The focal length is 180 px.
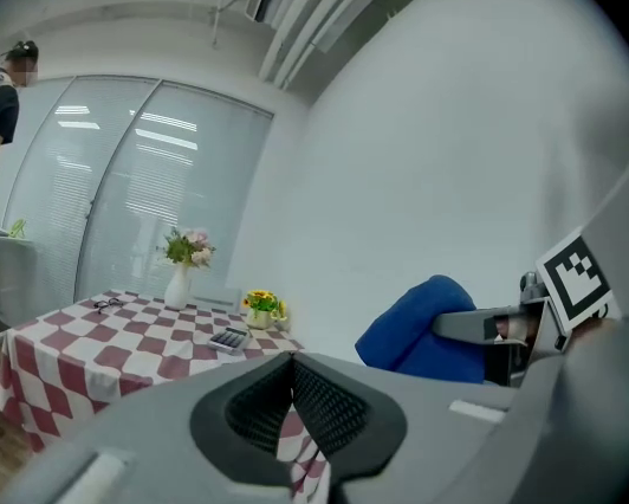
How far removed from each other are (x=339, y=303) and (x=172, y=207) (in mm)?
1216

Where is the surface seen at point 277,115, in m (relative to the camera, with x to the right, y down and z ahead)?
(-0.300, -1.242, 1.395)

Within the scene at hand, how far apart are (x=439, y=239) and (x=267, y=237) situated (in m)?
1.11

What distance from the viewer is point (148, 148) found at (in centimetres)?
88.1

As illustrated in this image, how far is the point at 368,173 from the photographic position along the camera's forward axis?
630mm

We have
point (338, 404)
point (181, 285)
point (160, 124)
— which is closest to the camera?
point (338, 404)

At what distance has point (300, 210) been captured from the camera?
3.321ft

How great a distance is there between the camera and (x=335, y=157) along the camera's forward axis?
0.88 metres

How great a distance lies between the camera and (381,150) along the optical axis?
602 millimetres

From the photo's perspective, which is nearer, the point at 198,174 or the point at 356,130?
the point at 356,130

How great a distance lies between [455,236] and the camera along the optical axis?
331mm

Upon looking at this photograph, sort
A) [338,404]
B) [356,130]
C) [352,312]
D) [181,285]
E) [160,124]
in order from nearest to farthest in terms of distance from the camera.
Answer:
[338,404] → [352,312] → [181,285] → [356,130] → [160,124]

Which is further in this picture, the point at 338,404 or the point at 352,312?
the point at 352,312

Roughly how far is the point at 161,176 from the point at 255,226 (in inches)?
30.73

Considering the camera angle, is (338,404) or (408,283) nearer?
(338,404)

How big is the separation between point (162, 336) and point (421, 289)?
57.6 centimetres

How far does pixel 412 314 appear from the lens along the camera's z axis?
17.8 centimetres

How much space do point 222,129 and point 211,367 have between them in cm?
160.0

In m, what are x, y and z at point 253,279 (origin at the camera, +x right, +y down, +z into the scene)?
(-0.431, 0.195, 1.204)

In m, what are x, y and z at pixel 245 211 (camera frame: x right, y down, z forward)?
(-0.493, -0.303, 1.220)

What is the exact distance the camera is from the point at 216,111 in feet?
3.78

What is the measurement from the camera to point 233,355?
392mm
